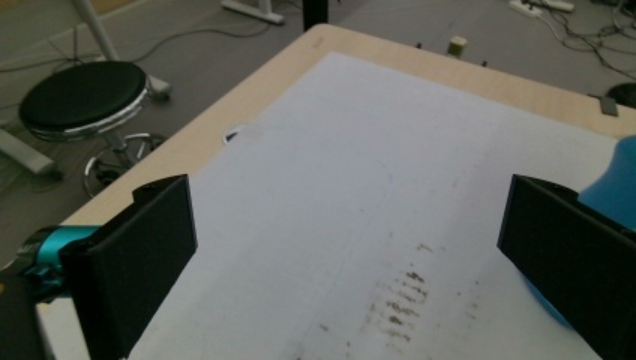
distance from the surface at 6,182 to the surface at 549,342 is roughly 1.65m
The distance from the camera to the surface at 180,125 is 1.32m.
The z-distance from the camera to the surface at 6,182 is 1.20m.
The range from the camera to the surface at 213,50 is 1.68m.
The direct distance between the surface at 213,50 and the surface at 626,168 works out to 1.78m.
The image puts the surface at 549,342 at a depth of 0.26m.
Relative to the camera, the surface at 551,83 sits at a depth of 1.42m.
